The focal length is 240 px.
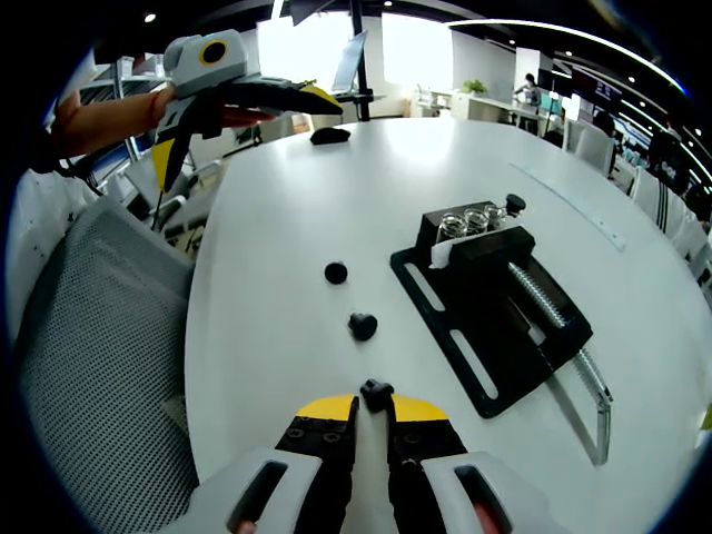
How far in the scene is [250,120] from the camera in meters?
0.203

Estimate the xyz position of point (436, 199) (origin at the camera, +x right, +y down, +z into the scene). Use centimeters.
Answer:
(9.0, -10.8, 27.7)

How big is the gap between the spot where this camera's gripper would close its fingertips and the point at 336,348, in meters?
0.043

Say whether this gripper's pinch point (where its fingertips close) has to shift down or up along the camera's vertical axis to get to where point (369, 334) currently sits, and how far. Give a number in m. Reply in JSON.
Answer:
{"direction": "up", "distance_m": 0.029}

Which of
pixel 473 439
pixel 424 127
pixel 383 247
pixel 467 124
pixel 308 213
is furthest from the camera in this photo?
pixel 467 124

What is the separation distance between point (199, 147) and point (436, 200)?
450.8 cm

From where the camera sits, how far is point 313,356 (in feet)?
0.502

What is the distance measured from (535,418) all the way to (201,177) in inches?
151.92

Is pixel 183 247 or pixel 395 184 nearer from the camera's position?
pixel 395 184

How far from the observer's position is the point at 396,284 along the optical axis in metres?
0.190

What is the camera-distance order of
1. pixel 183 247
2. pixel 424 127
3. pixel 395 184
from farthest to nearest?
pixel 183 247
pixel 424 127
pixel 395 184

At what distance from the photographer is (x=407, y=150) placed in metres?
0.411

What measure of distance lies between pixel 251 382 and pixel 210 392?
0.124 feet

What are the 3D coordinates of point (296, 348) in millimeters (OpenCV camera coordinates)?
(-49, 45, 157)

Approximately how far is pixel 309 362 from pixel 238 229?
0.206m

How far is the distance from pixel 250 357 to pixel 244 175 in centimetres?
40.5

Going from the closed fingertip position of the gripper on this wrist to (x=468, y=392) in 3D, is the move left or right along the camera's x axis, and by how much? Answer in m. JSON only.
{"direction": "right", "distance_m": 0.061}

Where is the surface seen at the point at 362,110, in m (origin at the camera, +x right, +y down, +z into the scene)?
(-0.015, -0.685, 0.743)

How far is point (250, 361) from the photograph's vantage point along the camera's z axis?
15.1 cm

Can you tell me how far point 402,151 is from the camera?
1.333ft

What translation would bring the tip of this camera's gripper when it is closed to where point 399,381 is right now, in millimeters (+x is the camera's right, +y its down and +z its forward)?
(17, -1, 13)

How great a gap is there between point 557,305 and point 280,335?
20.6cm

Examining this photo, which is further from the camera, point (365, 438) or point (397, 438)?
point (365, 438)

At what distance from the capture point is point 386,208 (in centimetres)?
26.5

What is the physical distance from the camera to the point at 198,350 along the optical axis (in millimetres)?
156

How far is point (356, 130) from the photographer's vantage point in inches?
21.50
